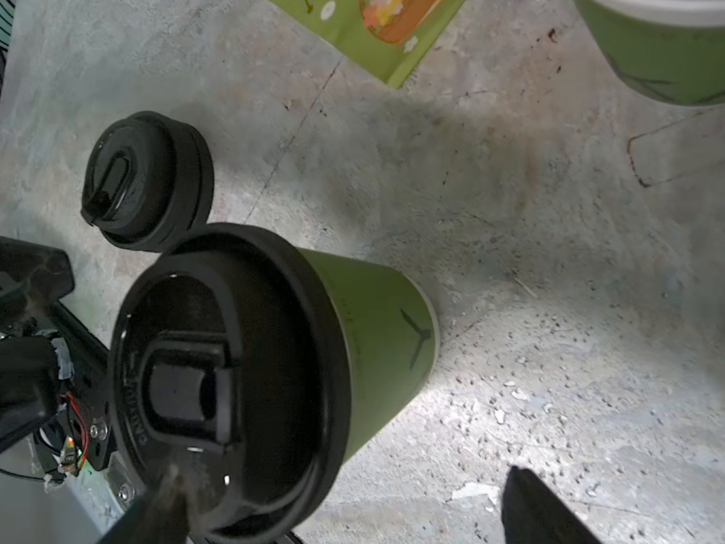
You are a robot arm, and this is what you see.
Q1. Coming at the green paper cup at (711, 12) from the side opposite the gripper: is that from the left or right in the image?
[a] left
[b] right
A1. [b]

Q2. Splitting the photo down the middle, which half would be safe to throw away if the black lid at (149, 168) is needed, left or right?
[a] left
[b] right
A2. [b]

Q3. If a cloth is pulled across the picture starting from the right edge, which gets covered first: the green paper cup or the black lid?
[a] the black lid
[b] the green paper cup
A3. [b]

